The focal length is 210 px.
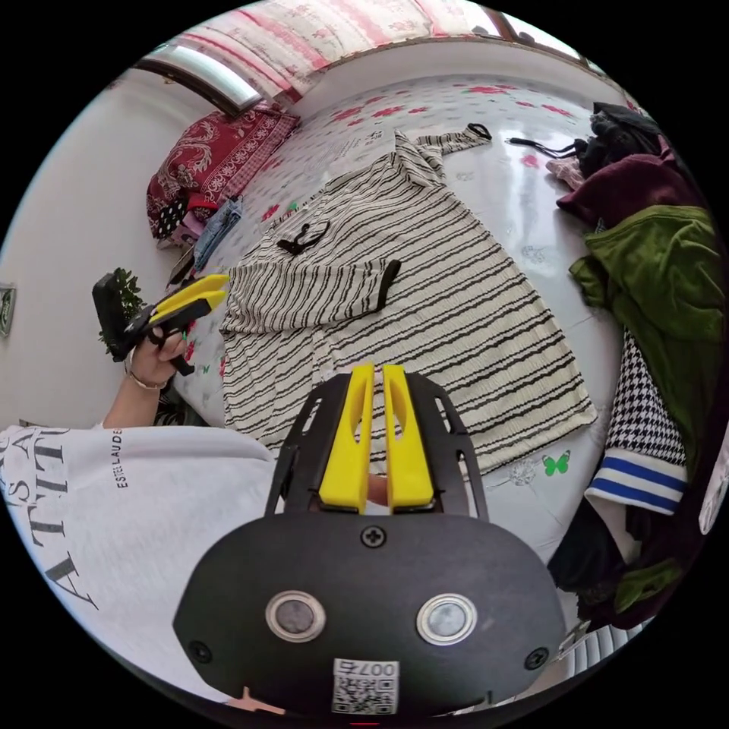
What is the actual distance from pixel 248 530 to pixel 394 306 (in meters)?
0.36

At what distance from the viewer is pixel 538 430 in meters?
0.23

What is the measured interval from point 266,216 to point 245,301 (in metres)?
0.49

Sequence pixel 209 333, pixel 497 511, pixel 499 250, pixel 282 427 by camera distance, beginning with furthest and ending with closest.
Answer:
pixel 209 333 → pixel 282 427 → pixel 499 250 → pixel 497 511

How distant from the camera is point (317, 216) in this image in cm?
54.3

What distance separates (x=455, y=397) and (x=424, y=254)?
0.864ft

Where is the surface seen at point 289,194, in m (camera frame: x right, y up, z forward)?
(-0.308, 0.743, 0.697)

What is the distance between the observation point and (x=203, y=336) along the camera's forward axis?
0.72 meters

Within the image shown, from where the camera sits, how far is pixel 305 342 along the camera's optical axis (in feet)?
1.45

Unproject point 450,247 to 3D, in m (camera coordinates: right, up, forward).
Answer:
(0.162, 0.225, 0.338)

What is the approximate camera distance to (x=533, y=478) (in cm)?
22.1

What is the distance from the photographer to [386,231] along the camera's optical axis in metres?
0.40

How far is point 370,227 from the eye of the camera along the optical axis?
0.42 m

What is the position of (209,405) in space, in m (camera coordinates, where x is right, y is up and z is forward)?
(-0.503, -0.112, 0.595)

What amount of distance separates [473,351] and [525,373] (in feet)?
0.27

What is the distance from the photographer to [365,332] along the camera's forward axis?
1.246 feet

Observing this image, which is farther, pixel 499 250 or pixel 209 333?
pixel 209 333

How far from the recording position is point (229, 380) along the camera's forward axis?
549 mm

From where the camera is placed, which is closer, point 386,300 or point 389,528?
point 389,528

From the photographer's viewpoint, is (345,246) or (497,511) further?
(345,246)

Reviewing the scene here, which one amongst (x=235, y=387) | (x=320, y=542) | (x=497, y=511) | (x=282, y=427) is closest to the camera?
(x=320, y=542)

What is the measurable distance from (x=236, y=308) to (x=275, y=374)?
328mm

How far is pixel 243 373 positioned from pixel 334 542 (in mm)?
577
